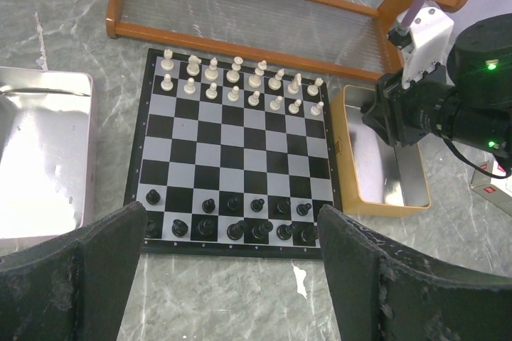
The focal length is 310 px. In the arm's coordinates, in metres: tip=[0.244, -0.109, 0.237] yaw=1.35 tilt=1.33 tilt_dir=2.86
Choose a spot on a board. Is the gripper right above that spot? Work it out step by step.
Board: pixel (222, 149)
Going straight down, the gripper lands at: (183, 267)
Error right in the picture ~ 0.034 m
Error up in the picture ~ 0.149 m
Picture right, in the arm's axes = (cos(yaw), sin(yaw)) = (cos(1.35), sin(1.35)) = (0.219, 0.976)
Picture up, in the arm's axes = (-sin(yaw), cos(yaw)) = (-0.976, 0.219)
Move = error right * picture right + error up * picture up = 0.034 * (0.219, 0.976) + 0.149 * (-0.976, 0.219) = (-0.138, 0.066) m
Goal = tip + move = (0.244, -0.109) + (-0.138, 0.066) = (0.106, -0.043) m
Length of the move = sqrt((-0.138)**2 + 0.066**2) = 0.153 m
Lined up (within 0.02 m)? 0.153 >= 0.02, so no
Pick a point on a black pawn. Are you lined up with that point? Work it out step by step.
Black pawn: pixel (152, 197)
Going straight down, the gripper lands at: (183, 267)
Error right in the picture ~ -0.044 m
Error up in the picture ~ 0.072 m
Picture right, in the arm's axes = (cos(yaw), sin(yaw)) = (cos(1.35), sin(1.35)) = (0.219, 0.976)
Picture up, in the arm's axes = (-sin(yaw), cos(yaw)) = (-0.976, 0.219)
Move = error right * picture right + error up * picture up = -0.044 * (0.219, 0.976) + 0.072 * (-0.976, 0.219) = (-0.080, -0.027) m
Goal = tip + move = (0.244, -0.109) + (-0.080, -0.027) = (0.164, -0.136) m
Length of the move = sqrt((-0.080)**2 + (-0.027)**2) = 0.084 m
Lined up (within 0.02 m)? 0.084 >= 0.02, so no
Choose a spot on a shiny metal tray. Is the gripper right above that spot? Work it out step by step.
Shiny metal tray: pixel (18, 195)
Going straight down, the gripper lands at: (183, 267)
Error right in the picture ~ -0.186 m
Error up in the picture ~ 0.067 m
Picture right, in the arm's axes = (cos(yaw), sin(yaw)) = (cos(1.35), sin(1.35)) = (0.219, 0.976)
Picture up, in the arm's axes = (-sin(yaw), cos(yaw)) = (-0.976, 0.219)
Move = error right * picture right + error up * picture up = -0.186 * (0.219, 0.976) + 0.067 * (-0.976, 0.219) = (-0.106, -0.167) m
Goal = tip + move = (0.244, -0.109) + (-0.106, -0.167) = (0.138, -0.276) m
Length of the move = sqrt((-0.106)**2 + (-0.167)**2) = 0.198 m
Lined up (within 0.02 m)? 0.198 >= 0.02, so no
